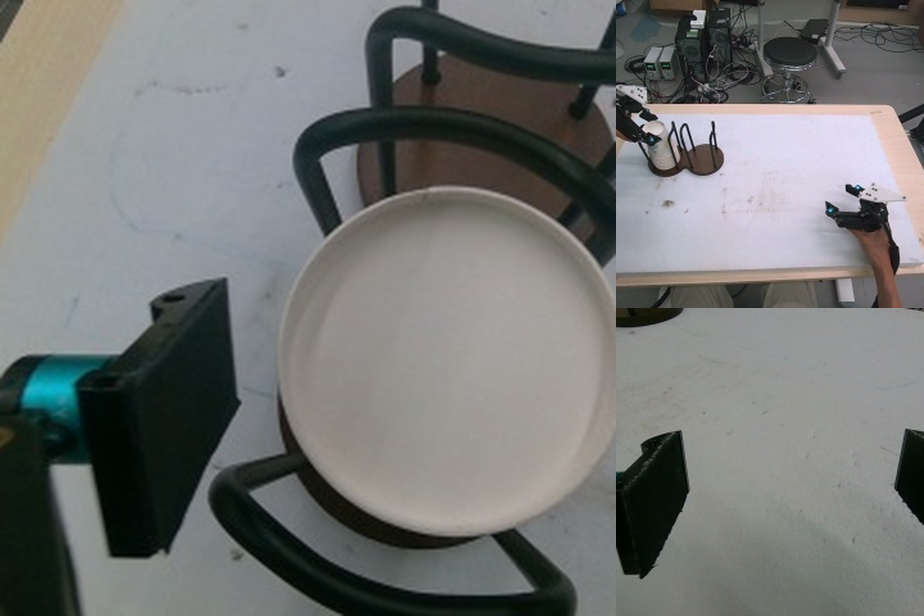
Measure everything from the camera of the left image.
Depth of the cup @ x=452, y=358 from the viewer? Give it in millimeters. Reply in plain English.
From the lens, the cup @ x=452, y=358 is about 74 mm away.

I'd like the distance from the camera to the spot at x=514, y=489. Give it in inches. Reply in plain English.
Relative to the camera, the spot at x=514, y=489 sits at a depth of 2.7 in.

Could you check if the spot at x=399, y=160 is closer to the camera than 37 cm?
Yes.

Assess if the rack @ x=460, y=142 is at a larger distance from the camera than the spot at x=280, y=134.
No.

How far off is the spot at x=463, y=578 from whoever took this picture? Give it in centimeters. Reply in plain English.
Measured from the camera, the spot at x=463, y=578 is 19.4 cm away.

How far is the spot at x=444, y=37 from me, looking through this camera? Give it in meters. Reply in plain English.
The estimated depth of the spot at x=444, y=37 from the camera is 0.110 m.

